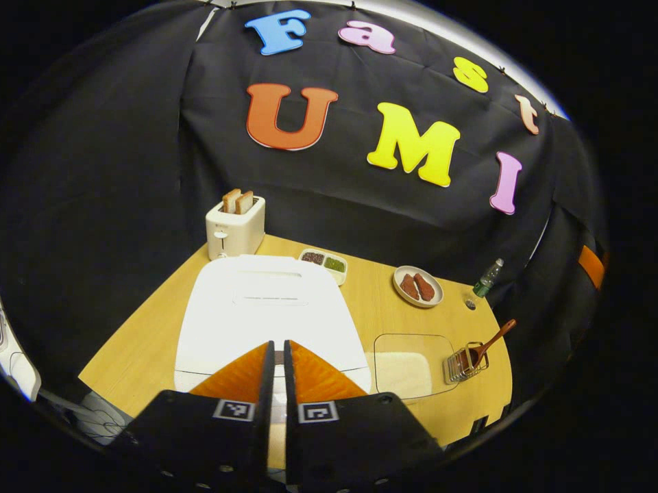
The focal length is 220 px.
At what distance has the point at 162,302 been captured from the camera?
372 millimetres

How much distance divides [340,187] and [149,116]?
711 mm

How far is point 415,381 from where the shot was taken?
0.339m

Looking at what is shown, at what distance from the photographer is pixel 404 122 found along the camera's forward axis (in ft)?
1.969

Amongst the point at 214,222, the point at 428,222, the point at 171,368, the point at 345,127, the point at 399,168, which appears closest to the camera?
the point at 171,368

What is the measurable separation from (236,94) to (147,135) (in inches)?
13.52

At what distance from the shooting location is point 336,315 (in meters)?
0.245

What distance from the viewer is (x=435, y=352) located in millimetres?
417

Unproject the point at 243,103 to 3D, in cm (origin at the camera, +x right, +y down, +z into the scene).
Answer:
(-26.3, -56.3, 55.5)

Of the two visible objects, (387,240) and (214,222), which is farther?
(387,240)

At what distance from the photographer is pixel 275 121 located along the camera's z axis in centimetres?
60.4

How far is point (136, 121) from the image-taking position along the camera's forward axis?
0.348 meters

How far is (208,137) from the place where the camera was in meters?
0.593

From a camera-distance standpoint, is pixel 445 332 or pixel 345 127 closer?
pixel 445 332

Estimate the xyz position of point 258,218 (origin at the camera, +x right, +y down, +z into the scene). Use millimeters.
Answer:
(-198, -91, 595)

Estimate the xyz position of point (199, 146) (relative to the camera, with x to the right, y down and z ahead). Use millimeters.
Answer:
(-453, -421, 614)

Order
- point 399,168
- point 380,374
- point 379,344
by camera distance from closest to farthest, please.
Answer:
1. point 380,374
2. point 379,344
3. point 399,168

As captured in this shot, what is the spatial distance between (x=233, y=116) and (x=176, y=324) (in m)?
0.739

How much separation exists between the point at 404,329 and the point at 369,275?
222 mm

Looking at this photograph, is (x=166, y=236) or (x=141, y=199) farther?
(x=166, y=236)

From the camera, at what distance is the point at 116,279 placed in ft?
1.553

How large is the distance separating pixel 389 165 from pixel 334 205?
252 millimetres

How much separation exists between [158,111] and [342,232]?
82.2 centimetres
